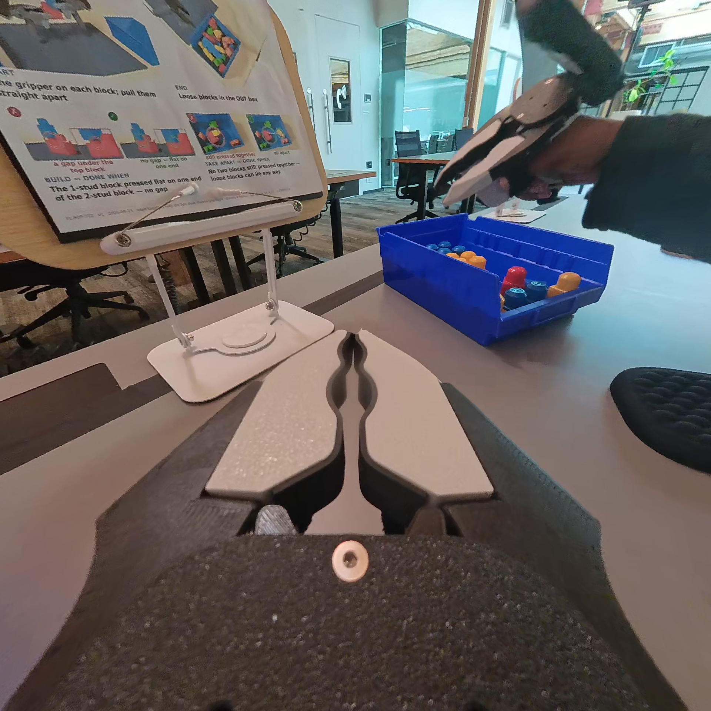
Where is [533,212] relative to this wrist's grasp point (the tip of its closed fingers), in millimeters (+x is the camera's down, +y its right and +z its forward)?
(-518, 659, 958)

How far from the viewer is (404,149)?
341.7 centimetres

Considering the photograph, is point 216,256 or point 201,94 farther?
point 216,256

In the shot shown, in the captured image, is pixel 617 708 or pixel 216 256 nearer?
pixel 617 708

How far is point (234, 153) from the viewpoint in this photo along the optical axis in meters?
0.33

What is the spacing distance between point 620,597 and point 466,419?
208mm

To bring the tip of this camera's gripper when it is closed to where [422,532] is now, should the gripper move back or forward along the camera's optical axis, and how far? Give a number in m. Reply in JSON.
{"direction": "back", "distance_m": 0.087}

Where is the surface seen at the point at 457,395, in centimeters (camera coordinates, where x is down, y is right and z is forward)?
(1.2, 3.1, 9.1)

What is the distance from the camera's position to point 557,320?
44.8cm

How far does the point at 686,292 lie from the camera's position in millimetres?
505

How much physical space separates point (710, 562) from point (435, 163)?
359.1 cm

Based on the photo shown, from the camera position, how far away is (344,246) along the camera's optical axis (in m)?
3.27

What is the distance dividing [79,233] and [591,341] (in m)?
0.58

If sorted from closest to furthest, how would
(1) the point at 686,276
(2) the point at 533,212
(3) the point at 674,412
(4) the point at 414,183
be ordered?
(3) the point at 674,412 < (1) the point at 686,276 < (2) the point at 533,212 < (4) the point at 414,183

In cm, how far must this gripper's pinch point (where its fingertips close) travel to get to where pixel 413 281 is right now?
37.9

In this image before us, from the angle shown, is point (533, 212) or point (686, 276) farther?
point (533, 212)

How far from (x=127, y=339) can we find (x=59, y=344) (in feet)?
6.50

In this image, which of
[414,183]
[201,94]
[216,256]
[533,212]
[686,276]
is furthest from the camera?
[414,183]

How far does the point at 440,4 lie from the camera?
4854 mm

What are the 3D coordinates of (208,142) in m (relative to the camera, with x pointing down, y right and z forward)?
(-0.223, -0.154, 0.312)

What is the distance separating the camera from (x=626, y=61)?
4653mm

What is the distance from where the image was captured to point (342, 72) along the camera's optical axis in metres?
4.82

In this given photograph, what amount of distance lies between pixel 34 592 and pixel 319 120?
612.3 cm

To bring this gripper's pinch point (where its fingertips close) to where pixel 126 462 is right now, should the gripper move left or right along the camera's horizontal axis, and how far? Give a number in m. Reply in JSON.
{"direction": "left", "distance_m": 0.209}

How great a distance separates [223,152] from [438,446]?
383 mm

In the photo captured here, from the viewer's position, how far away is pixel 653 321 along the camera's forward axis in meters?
0.43

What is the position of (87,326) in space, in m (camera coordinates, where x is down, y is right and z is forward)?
(-0.196, -1.782, 1.986)
